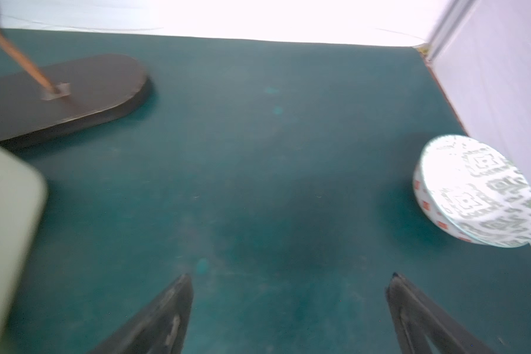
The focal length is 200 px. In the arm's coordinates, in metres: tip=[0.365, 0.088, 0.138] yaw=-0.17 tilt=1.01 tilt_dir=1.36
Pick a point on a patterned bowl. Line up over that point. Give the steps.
Patterned bowl: at (475, 196)
Where the gripper would land: (280, 294)
Offset right in the image ≈ 0.228 m
Offset up in the image ≈ 0.095 m
Image right, in the arm's axes = (cos(yaw), sin(yaw)) = (cos(-0.17), sin(-0.17)) = (0.986, -0.169)
Image up, in the arm's axes = (-sin(yaw), cos(yaw)) = (0.169, 0.986)
Move = offset right * image right + offset up * image up = 0.228 * (0.986, -0.169) + 0.095 * (0.169, 0.986) = (0.241, 0.055) m
New position = tip + move = (0.365, 0.088) + (0.241, 0.055) = (0.606, 0.143) m
Distance to move = sqrt(0.241^2 + 0.055^2) = 0.247 m
Already lined up (within 0.02 m)? 0.247 >= 0.02, so no
